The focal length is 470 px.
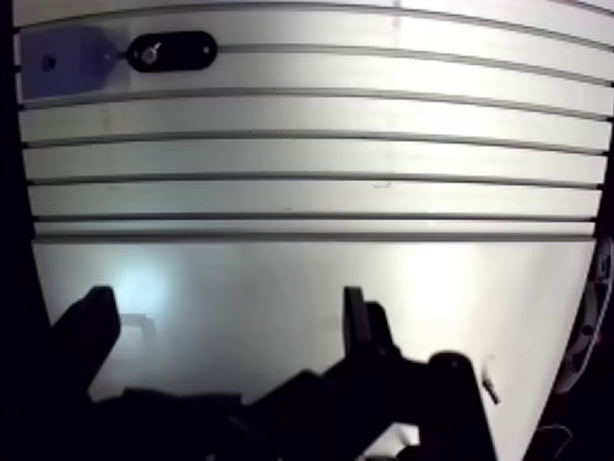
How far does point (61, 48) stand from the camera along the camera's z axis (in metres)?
0.42

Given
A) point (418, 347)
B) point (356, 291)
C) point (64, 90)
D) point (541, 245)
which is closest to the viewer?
point (356, 291)

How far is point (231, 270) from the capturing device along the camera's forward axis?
587 mm

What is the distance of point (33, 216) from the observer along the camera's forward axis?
554mm

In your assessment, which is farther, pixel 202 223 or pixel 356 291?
pixel 202 223

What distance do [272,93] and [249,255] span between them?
7.85 inches

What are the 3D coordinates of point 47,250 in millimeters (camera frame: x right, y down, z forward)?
(-347, 25, 558)

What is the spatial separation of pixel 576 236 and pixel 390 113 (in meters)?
0.33

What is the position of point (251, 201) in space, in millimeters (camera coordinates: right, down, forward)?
(-66, -35, 565)

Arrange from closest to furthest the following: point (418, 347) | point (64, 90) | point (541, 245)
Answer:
point (64, 90)
point (541, 245)
point (418, 347)

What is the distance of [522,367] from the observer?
669 mm

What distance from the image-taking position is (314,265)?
0.59 metres

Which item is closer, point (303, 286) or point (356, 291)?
point (356, 291)

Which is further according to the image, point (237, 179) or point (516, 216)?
point (516, 216)

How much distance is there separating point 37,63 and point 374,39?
0.38 m

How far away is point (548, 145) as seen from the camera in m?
0.56

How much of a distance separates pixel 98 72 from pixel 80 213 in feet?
0.61

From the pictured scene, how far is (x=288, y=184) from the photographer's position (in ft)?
1.84

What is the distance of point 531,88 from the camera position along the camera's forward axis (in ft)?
1.73

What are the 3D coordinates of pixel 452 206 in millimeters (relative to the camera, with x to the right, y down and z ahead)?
(186, -31, 582)

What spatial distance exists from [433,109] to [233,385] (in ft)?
1.53

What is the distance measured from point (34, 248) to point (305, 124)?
393 mm

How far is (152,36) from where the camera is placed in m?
0.48
